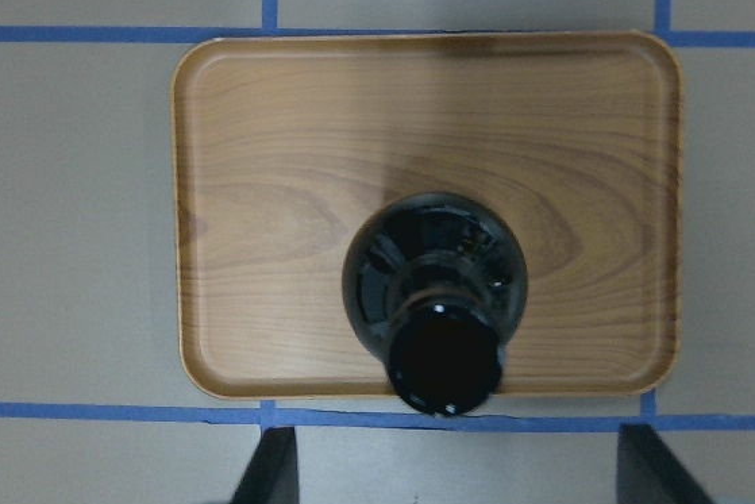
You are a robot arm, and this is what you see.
| the bottle along-axis distance ahead of gripper (meters) | 0.019 |
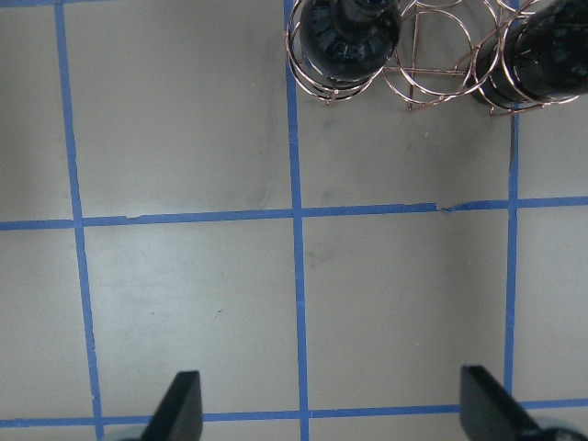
| the bottle at pixel (347, 36) along-axis distance ahead of gripper (meters) | 0.132 |
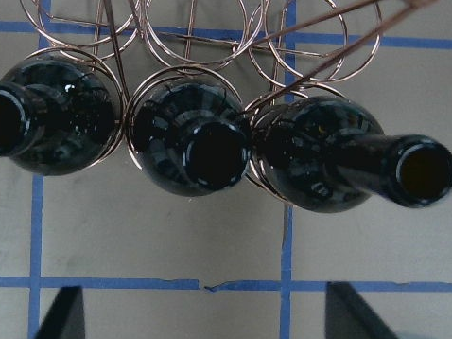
| the bottle at pixel (325, 153) along-axis distance ahead of gripper (meters) | 0.080 |
